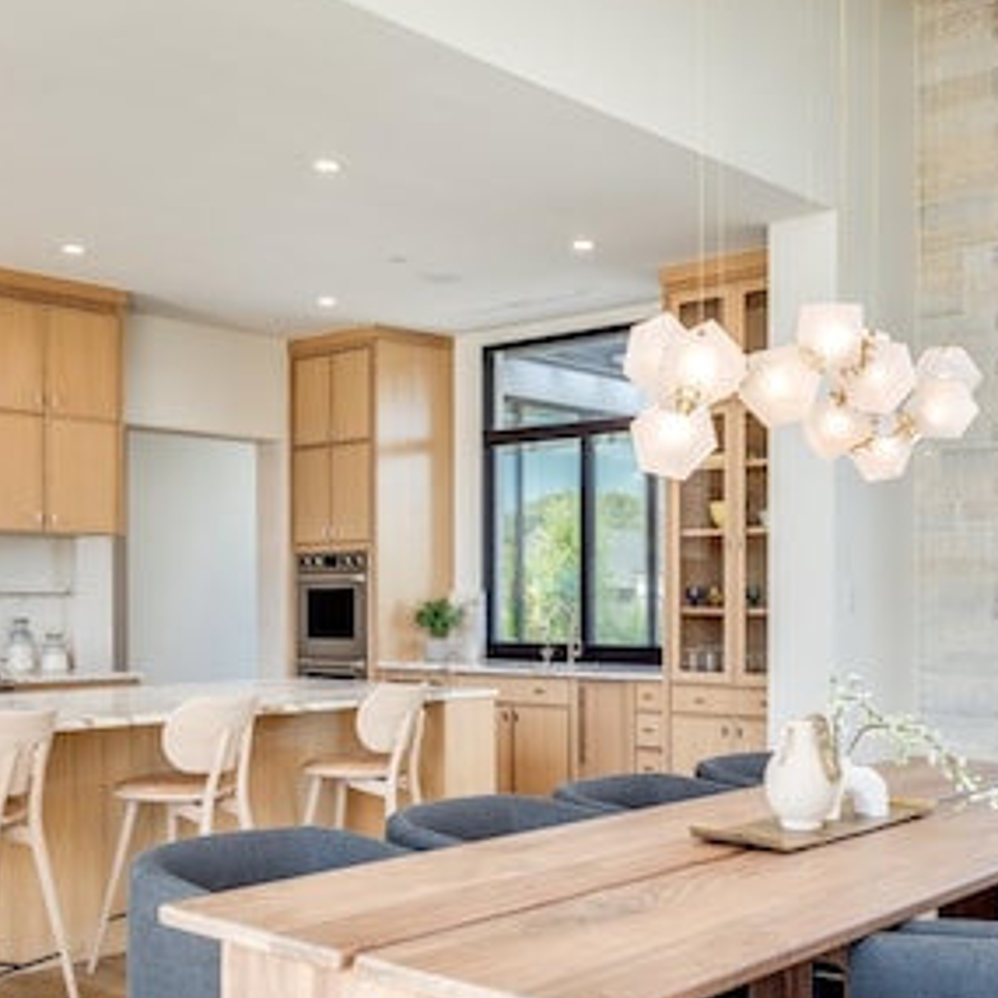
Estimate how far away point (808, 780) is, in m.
2.914
